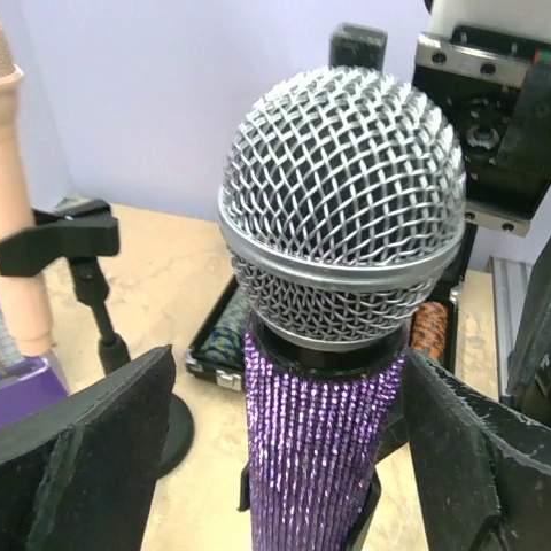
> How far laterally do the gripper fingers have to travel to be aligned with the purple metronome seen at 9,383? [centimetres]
Best guess: 28.9 centimetres left.
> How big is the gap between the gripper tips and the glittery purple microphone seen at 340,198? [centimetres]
Around 7.4 centimetres to the glittery purple microphone seen at 340,198.
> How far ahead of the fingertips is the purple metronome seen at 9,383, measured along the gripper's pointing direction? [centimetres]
Around 16.4 centimetres to go.
